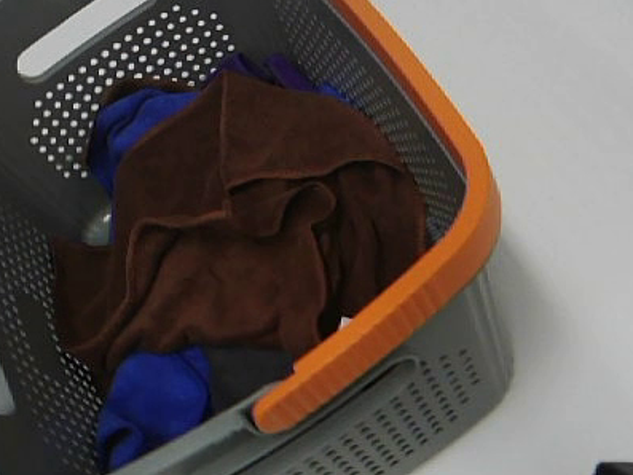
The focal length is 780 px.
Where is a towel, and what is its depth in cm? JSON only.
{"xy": [241, 238], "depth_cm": 50.5}
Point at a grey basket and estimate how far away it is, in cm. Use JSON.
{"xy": [353, 455], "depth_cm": 40.3}
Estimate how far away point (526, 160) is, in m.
0.54
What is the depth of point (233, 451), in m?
0.34
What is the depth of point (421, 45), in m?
0.62
